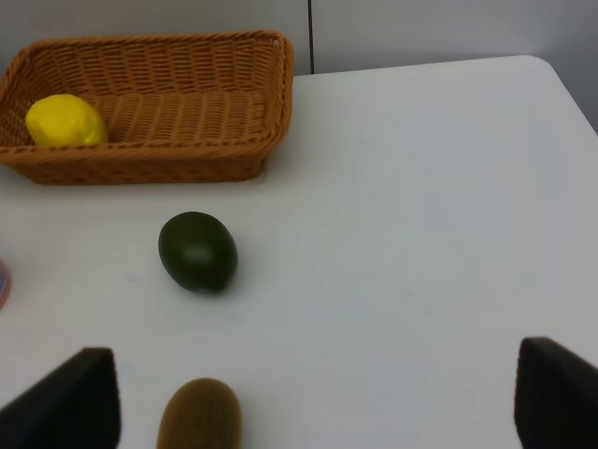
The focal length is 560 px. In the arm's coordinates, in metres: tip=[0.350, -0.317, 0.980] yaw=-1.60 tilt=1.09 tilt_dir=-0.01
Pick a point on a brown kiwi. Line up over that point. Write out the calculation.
Brown kiwi: pixel (198, 415)
Spot straight below the gripper: below the picture
Error right in the picture ≈ -0.075 m
Error up in the picture ≈ 0.083 m
Picture right, in the arm's axes = (cos(yaw), sin(yaw)) = (cos(-1.60), sin(-1.60)) = (-0.029, -1.000)
Picture up, in the arm's axes = (-sin(yaw), cos(yaw)) = (1.000, -0.029)
Move = error right × picture right + error up × picture up = -0.075 × (-0.029, -1.000) + 0.083 × (1.000, -0.029) = (0.085, 0.073) m
Goal = tip + move = (0.350, -0.317) + (0.085, 0.073) = (0.435, -0.244) m
Distance to move = √(0.085² + 0.073²) = 0.112 m
Lined up before moving (within 0.02 m)? 0.112 ≥ 0.02, so no
